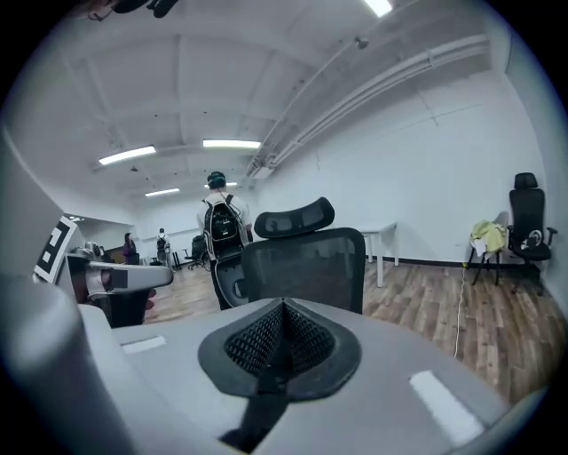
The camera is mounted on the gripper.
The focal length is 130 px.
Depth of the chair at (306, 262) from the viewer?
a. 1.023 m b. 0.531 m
b
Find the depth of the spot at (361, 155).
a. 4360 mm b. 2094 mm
b
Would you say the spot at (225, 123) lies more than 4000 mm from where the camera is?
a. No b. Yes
a
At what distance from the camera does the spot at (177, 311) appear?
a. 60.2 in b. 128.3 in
a
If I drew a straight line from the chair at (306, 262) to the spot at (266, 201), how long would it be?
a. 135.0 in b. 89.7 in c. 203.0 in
c
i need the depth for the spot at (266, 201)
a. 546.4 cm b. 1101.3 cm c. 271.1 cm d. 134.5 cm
a
